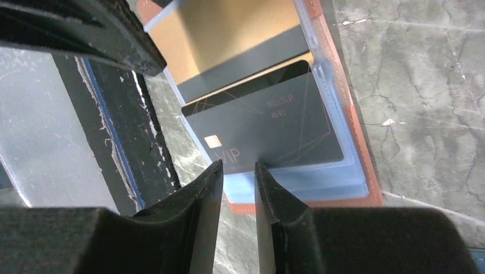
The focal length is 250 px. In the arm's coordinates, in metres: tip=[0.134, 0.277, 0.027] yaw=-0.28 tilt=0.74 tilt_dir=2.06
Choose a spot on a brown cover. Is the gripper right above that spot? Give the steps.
Brown cover: pixel (324, 38)
Where the gripper would land: (242, 163)
Error right in the picture ≈ 0.041 m
Error up in the picture ≈ 0.072 m
Picture right, in the arm's axes = (cos(yaw), sin(yaw)) = (cos(-0.28), sin(-0.28)) = (0.961, -0.276)
Picture up, in the arm's axes = (-sin(yaw), cos(yaw)) = (0.276, 0.961)
Move = error right × picture right + error up × picture up = 0.041 × (0.961, -0.276) + 0.072 × (0.276, 0.961) = (0.059, 0.058) m
Target = tip + move = (0.134, 0.277) + (0.059, 0.058) = (0.193, 0.335) m
Distance to move = √(0.059² + 0.058²) = 0.083 m
Lined up (within 0.02 m)? 0.083 ≥ 0.02, so no
